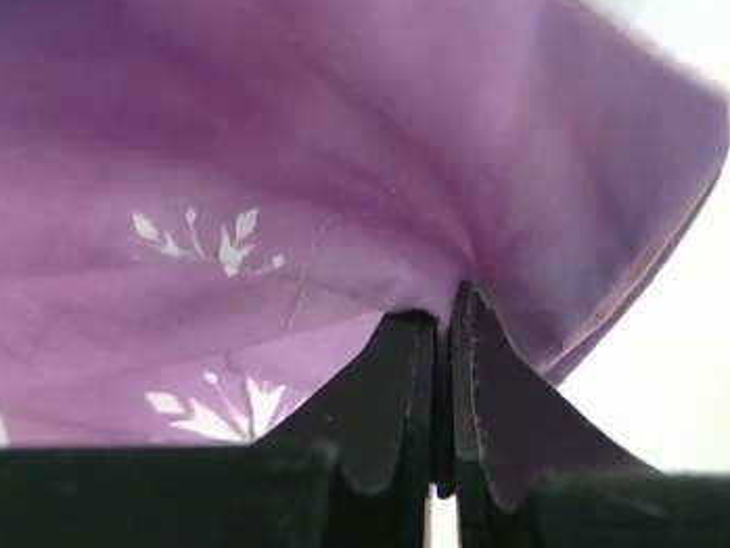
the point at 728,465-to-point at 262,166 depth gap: 0.148 meters.
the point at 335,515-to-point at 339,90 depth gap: 0.131 meters.
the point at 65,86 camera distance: 0.178 meters.
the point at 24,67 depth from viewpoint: 0.176 meters.
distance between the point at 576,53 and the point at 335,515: 0.149 meters.
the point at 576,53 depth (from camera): 0.171 meters.
